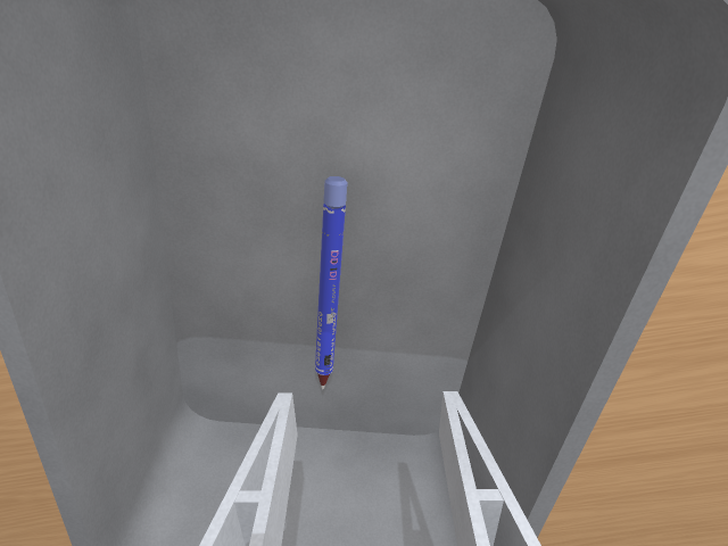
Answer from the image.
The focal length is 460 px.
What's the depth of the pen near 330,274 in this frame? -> Somewhere near 16.1 centimetres.
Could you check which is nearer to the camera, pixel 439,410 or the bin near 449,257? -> Looks like the bin near 449,257.
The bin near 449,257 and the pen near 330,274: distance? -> It's about 4.4 centimetres.
